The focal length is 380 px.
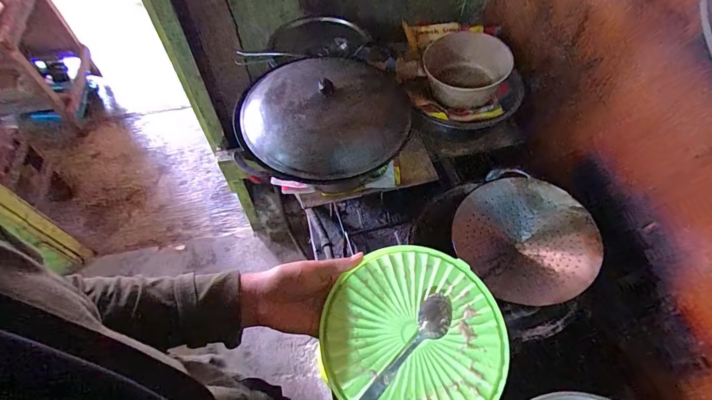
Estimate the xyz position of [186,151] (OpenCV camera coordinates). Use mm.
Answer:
(-904, -260, 2005)

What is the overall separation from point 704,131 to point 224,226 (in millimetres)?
1728

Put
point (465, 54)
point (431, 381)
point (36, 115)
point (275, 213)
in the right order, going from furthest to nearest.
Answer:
point (36, 115) → point (275, 213) → point (465, 54) → point (431, 381)

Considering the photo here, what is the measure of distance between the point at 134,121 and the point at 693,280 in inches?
91.53

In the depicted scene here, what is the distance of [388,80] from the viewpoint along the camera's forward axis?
0.803m

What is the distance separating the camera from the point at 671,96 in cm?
54.6

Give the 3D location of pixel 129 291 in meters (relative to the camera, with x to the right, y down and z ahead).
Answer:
(-0.242, 0.098, 0.402)

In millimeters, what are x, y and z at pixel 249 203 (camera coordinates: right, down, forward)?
(-404, 12, 1421)

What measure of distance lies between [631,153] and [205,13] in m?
0.956

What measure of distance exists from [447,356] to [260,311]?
214mm

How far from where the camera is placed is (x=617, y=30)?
624 millimetres

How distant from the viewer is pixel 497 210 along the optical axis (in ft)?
2.499

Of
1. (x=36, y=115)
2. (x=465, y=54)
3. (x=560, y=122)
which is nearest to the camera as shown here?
(x=560, y=122)

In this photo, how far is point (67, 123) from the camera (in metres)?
2.006

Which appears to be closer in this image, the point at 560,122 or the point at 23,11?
the point at 560,122

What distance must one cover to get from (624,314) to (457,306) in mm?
420

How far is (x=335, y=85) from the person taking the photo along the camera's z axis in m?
0.664

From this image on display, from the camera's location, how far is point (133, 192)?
191.0 centimetres

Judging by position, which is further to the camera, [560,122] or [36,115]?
[36,115]

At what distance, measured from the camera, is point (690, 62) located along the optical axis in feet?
1.658

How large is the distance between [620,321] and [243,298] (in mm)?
651

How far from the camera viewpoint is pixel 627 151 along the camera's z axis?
0.651 m

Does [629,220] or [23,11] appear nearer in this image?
[629,220]
